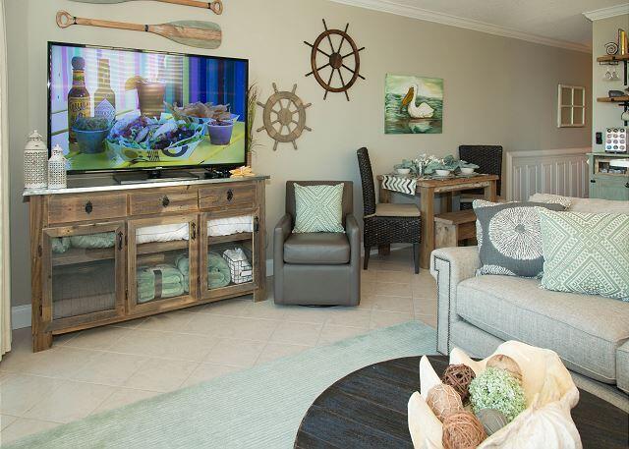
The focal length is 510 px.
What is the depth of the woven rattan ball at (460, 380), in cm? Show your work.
Edge pixels: (444, 371), (469, 395)
True size ≈ 9.4 cm
Apparent size = √((469 - 444)² + (395 - 371)²) = 35 px
Distance from the camera = focal length × true size / apparent size = 510 × 9.4 / 35 = 137.0 cm
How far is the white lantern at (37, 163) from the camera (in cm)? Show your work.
Edge pixels: (35, 129), (35, 190)
True size ≈ 34.6 cm
Apparent size = 190 - 129 = 61 px
Distance from the camera = focal length × true size / apparent size = 510 × 34.6 / 61 = 289.3 cm
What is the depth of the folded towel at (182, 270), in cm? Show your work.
Edge pixels: (184, 253), (184, 292)
True size ≈ 26.3 cm
Apparent size = 292 - 253 = 39 px
Distance from the camera = focal length × true size / apparent size = 510 × 26.3 / 39 = 343.9 cm
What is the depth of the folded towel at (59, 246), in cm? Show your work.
Edge pixels: (51, 244), (70, 244)
True size ≈ 10.9 cm
Apparent size = 70 - 51 = 19 px
Distance from the camera = focal length × true size / apparent size = 510 × 10.9 / 19 = 292.6 cm
